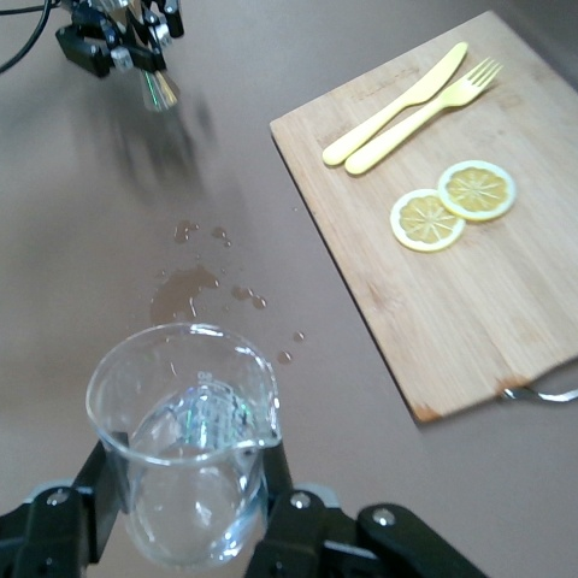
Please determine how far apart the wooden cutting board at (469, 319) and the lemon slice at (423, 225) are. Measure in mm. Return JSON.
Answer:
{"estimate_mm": 86}
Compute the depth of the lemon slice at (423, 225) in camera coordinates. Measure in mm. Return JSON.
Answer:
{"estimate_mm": 387}
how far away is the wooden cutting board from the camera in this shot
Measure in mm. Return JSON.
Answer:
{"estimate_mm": 352}
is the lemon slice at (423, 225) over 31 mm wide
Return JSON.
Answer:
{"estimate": true}
